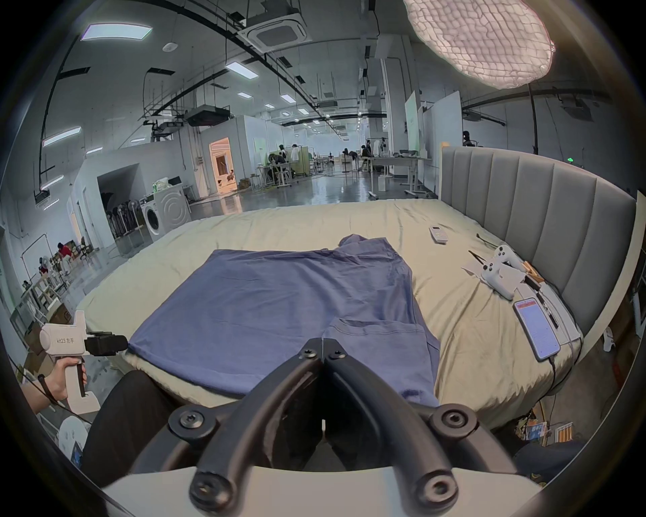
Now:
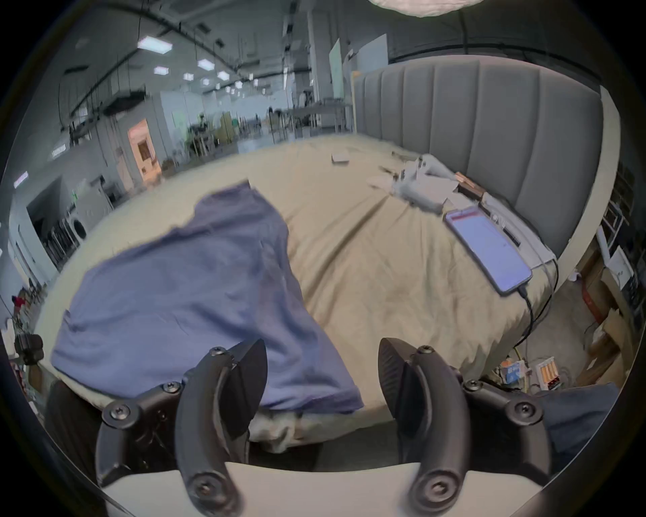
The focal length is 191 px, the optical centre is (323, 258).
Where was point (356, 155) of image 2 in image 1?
[450, 234]
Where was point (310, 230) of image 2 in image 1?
[433, 305]
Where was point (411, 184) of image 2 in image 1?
[495, 276]
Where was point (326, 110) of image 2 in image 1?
[402, 162]
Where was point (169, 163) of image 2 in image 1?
[246, 183]
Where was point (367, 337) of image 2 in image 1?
[471, 377]
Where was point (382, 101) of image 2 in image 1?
[469, 180]
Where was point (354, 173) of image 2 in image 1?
[452, 255]
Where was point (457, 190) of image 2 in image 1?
[524, 280]
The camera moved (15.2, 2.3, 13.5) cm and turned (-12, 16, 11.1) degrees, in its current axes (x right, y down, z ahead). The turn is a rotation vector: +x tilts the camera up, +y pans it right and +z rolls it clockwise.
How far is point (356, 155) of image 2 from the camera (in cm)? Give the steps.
In image 1: (450, 234)
Lens distortion: too large to triangulate
Depth by eye: about 55.4 cm
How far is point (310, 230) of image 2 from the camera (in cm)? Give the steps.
In image 1: (433, 305)
Lens distortion: too large to triangulate
Depth by eye: about 27.6 cm
